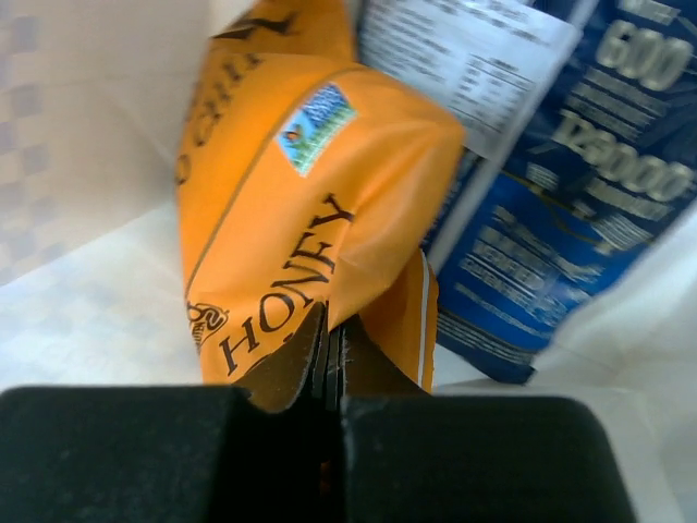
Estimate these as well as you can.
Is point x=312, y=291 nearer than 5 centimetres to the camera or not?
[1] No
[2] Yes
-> [1] No
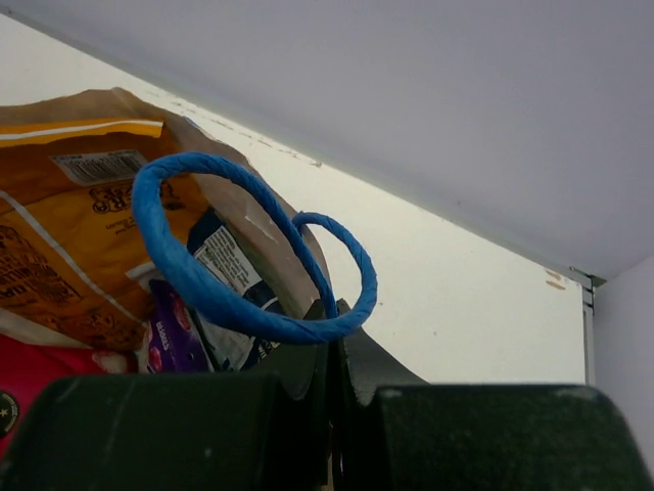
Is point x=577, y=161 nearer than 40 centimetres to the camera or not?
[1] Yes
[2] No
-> [2] No
